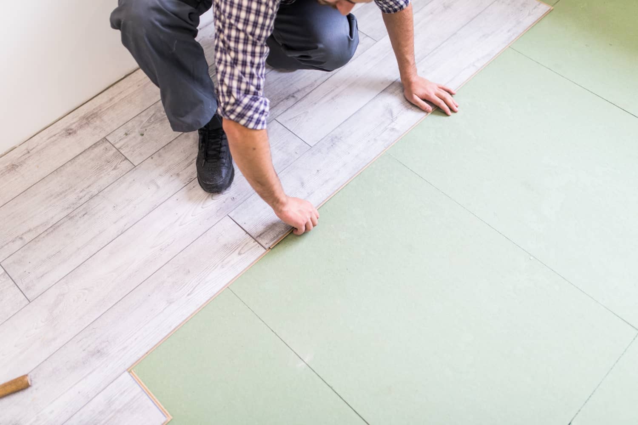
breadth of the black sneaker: 0.10 m
